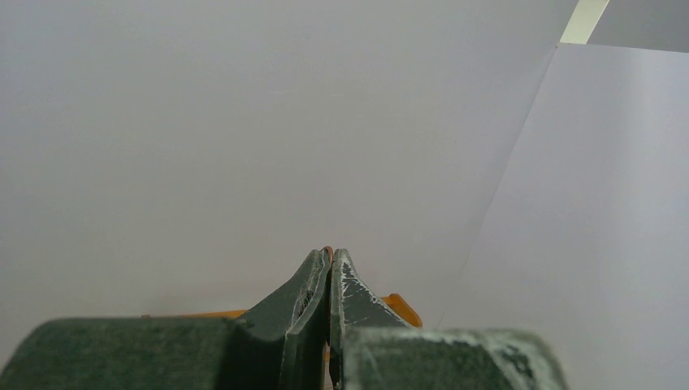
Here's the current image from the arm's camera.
> Distance of the surface at column 564, row 58 from the lens, in m?
0.759 m
> Depth of the surface at column 361, row 169 from the viewer, in m?
0.645 m
> How far from the camera would you say the surface at column 180, row 141 is, in m?
0.480 m
> distance from camera to the surface at column 392, row 236, in m?
0.760 m
> What's the distance from my viewpoint to the surface at column 635, row 287, in m?
0.635 m
> What's the as-the-crow-flies distance from the surface at column 635, row 287 to the surface at column 564, row 58, in m?
0.489 m
> Checking: how far is the surface at column 598, row 267 from my camera right now, in m?
0.685 m
> What distance separates the surface at column 582, row 54 from the camera, in m?
0.728 m
